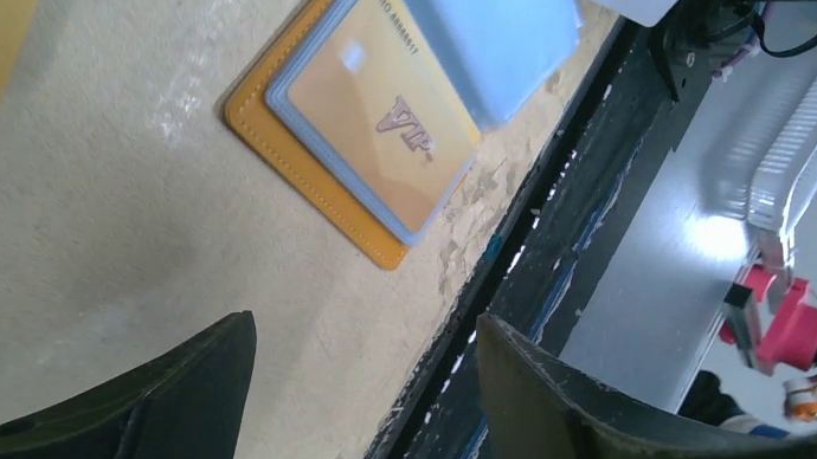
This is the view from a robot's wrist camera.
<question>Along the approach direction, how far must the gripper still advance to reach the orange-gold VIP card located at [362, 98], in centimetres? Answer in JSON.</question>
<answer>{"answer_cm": 7}</answer>
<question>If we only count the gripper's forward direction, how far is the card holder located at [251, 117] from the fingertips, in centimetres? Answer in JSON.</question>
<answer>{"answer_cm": 5}</answer>
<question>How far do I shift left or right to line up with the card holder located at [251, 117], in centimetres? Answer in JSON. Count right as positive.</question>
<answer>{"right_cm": -3}</answer>
